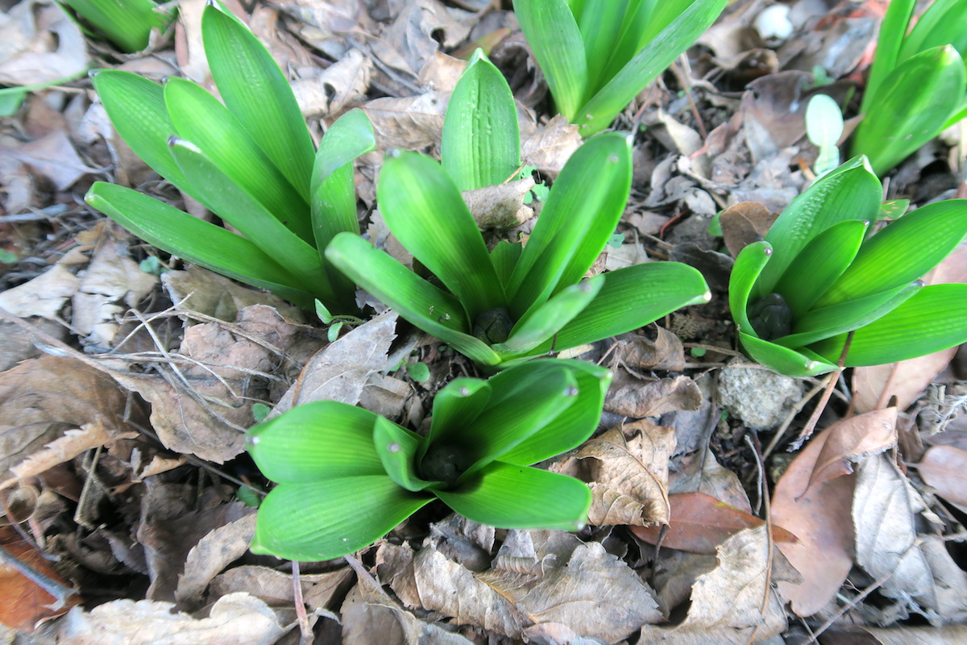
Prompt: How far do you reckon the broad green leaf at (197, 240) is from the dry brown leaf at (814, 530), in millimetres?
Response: 298 mm

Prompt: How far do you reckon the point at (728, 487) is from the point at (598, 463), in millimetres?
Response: 67 mm

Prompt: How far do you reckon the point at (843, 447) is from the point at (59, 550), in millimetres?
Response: 342 mm

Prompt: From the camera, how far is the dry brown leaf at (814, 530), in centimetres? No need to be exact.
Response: 29 cm

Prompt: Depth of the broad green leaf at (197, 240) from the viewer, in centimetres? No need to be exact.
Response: 25 cm

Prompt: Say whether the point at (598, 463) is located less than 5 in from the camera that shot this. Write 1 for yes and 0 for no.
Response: 0

